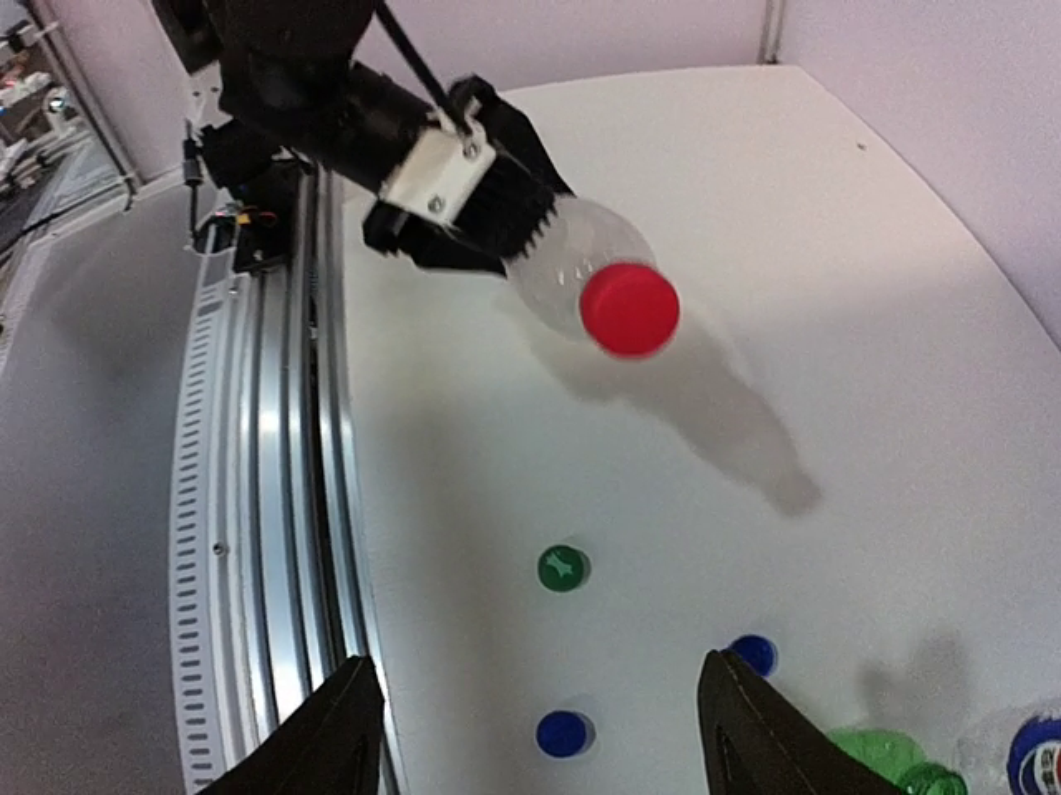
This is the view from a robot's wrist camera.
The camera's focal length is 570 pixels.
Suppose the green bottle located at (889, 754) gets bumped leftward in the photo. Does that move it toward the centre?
yes

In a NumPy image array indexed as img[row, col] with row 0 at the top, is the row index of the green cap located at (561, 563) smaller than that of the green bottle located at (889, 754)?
yes

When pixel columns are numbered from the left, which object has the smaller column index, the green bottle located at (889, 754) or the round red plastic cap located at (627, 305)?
the round red plastic cap

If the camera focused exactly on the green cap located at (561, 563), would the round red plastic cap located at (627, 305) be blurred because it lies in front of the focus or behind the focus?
in front of the focus

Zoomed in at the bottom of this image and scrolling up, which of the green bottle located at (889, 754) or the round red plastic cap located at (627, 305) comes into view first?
the green bottle

